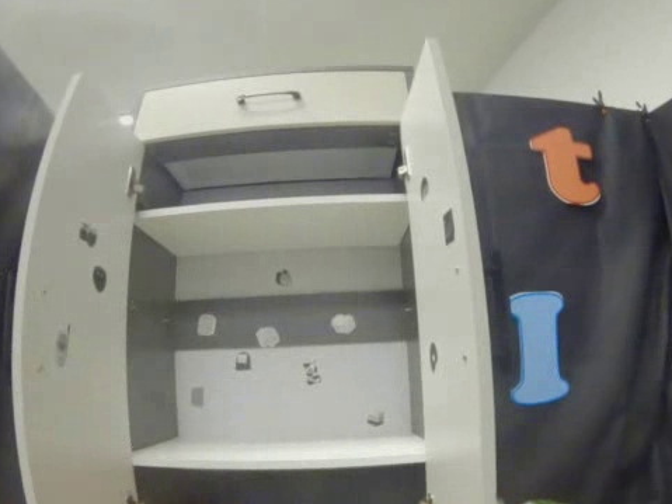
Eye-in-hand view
The depth at the spot at (459, 218) is 45.6 cm.
The spot at (383, 500) is at a depth of 79.3 cm.
Of the spot at (199, 388) and the spot at (497, 157), the one farther from the camera is the spot at (497, 157).
The actual distance between the spot at (497, 157) and the spot at (174, 379) is close to 98.9 cm.
Along the camera's viewing axis, the spot at (163, 69) is 210.6 cm out.
The photo places the spot at (90, 372) at a depth of 49.0 cm.
The distance between the lens and the spot at (174, 379) is 85.4 cm.
